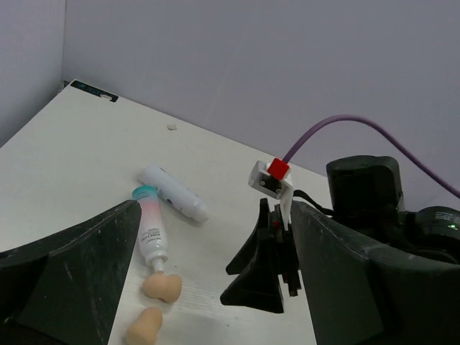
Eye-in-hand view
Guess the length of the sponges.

Roughly 6cm.

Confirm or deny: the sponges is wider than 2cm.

Yes.

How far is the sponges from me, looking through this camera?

Roughly 40cm.

